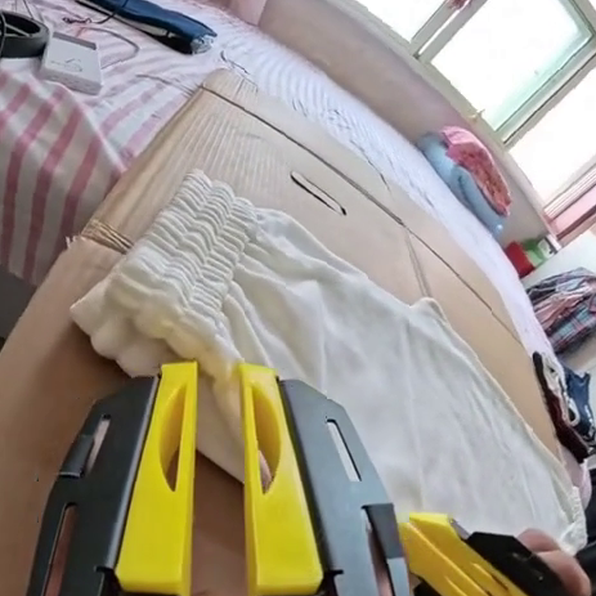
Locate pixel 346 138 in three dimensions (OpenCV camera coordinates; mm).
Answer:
(236, -698, 1560)

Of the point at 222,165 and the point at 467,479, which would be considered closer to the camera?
the point at 467,479

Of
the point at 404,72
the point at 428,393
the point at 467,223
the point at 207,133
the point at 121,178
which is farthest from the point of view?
the point at 404,72

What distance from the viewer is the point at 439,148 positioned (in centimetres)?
291.3

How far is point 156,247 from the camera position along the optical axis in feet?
0.917

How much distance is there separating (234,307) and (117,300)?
0.299 ft

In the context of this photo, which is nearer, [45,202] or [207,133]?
[45,202]

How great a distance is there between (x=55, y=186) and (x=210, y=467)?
1.438 feet

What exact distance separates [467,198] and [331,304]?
9.358 ft

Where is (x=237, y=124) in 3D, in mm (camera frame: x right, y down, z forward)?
(-117, -394, 775)

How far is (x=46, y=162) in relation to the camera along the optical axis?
423 mm

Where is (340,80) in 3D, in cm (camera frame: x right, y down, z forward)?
(45.7, -191.6, 299.8)

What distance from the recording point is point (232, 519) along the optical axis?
0.271 m

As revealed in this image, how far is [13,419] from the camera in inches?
7.64

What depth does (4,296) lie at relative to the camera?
0.709m

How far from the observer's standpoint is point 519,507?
60.0cm

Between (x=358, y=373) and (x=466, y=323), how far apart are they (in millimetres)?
635

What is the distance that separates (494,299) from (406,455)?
1.263 m

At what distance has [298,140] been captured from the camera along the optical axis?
0.930 m

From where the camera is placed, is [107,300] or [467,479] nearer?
[107,300]

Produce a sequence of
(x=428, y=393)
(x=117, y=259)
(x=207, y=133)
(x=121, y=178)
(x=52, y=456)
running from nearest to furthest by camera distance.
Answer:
(x=52, y=456) < (x=117, y=259) < (x=121, y=178) < (x=428, y=393) < (x=207, y=133)

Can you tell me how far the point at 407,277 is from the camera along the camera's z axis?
0.806m

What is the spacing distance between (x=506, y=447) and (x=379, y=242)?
0.512 metres
